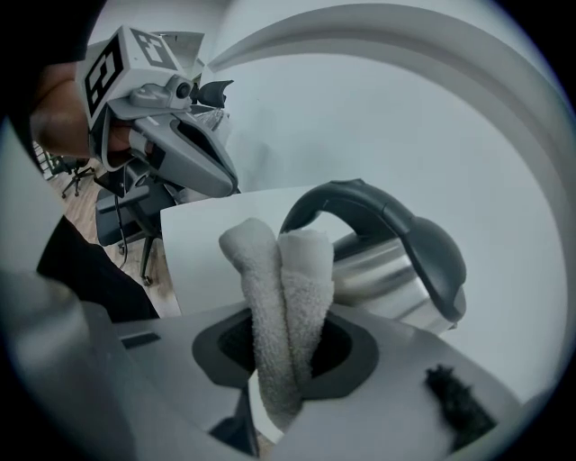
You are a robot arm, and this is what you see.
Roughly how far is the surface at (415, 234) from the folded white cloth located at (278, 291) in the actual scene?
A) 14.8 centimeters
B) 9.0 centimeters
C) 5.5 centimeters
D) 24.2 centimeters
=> B
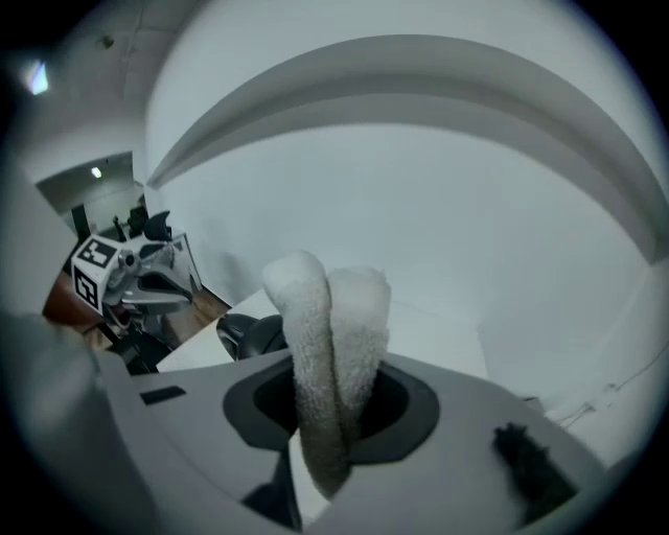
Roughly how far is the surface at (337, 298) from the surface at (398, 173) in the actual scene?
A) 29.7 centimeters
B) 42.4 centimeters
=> B
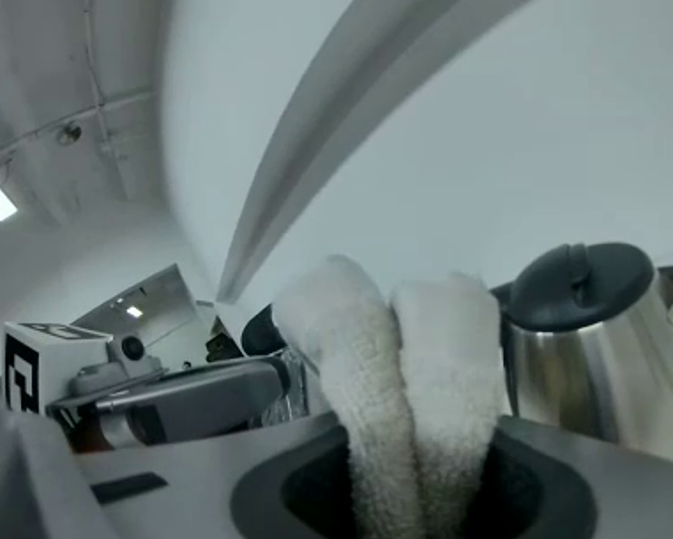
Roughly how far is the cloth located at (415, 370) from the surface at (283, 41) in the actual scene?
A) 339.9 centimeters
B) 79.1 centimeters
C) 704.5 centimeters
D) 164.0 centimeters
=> B
